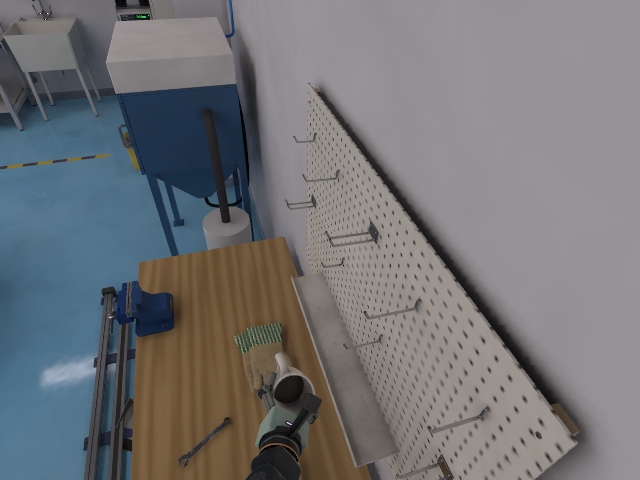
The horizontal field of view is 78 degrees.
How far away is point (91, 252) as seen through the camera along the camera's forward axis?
282.3cm

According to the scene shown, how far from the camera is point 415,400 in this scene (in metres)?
0.701

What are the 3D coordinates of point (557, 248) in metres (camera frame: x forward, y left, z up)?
(0.376, -0.226, -0.008)

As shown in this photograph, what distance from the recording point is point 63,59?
12.882ft

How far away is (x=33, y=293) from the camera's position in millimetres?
2536

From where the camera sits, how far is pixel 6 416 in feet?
6.440

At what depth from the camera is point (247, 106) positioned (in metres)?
2.469

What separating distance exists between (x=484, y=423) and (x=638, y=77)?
1.359 ft

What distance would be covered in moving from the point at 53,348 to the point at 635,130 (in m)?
2.719

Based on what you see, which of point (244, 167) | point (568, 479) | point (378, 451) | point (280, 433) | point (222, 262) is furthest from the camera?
point (244, 167)

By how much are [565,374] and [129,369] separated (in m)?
2.269

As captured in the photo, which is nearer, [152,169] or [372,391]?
[372,391]

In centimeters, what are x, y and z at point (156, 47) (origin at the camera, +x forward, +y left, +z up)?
(183.3, 76.0, 89.4)

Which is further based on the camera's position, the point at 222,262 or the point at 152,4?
the point at 152,4

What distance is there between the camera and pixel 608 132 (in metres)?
0.309

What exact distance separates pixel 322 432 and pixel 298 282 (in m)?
0.445

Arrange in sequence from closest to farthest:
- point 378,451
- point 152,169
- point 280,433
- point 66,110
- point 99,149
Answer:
point 280,433, point 378,451, point 152,169, point 99,149, point 66,110

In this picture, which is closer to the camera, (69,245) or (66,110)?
(69,245)

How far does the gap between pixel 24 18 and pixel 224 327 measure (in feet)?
15.165

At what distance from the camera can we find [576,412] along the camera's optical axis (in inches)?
15.33

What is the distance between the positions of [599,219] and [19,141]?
16.202 ft

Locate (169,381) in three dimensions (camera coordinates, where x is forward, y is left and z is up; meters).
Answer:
(1.261, 0.481, -0.452)

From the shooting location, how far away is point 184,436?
113.9 cm
